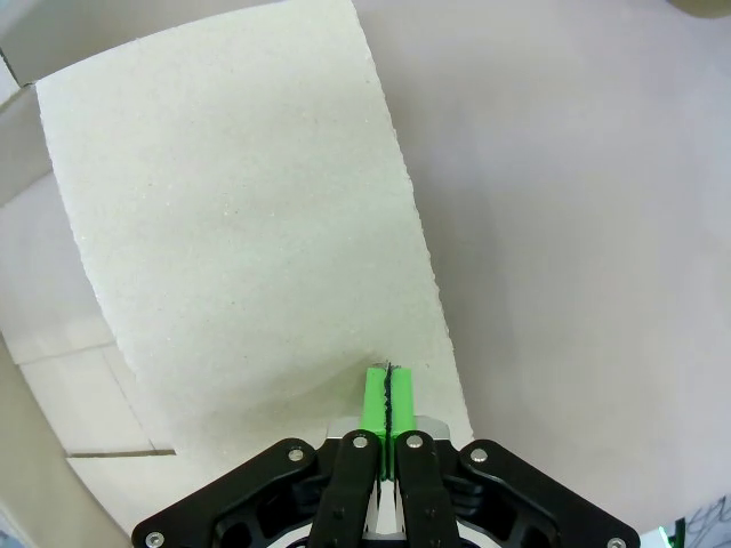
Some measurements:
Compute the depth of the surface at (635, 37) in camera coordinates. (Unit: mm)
166 mm
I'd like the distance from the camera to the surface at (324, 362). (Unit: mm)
152 mm
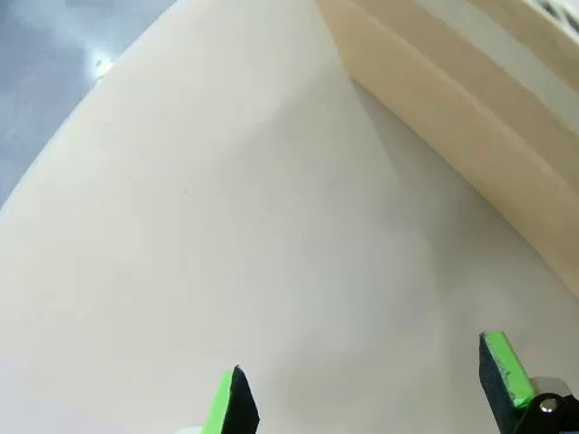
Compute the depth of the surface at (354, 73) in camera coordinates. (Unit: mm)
254 mm
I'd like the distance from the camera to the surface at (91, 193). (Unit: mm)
320 mm
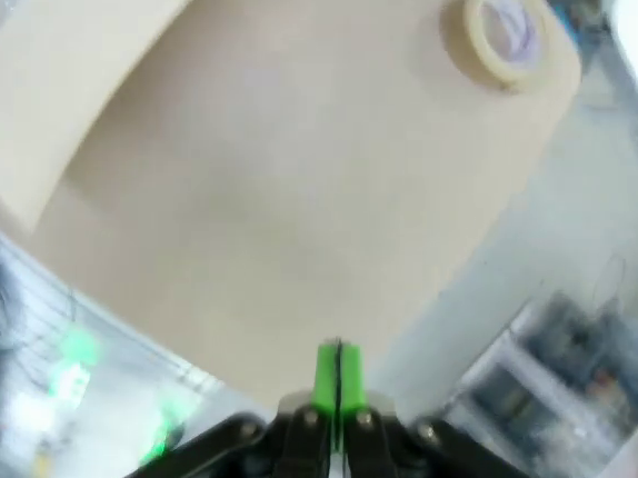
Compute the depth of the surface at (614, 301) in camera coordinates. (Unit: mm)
2002 mm
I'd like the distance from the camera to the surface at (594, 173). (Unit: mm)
1667 mm
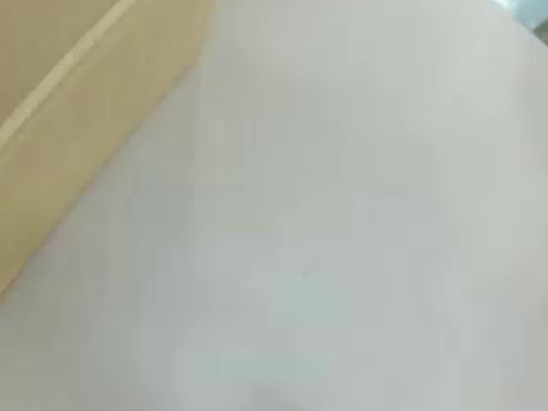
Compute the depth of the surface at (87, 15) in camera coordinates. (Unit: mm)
144 mm
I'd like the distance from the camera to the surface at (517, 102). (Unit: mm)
331 mm
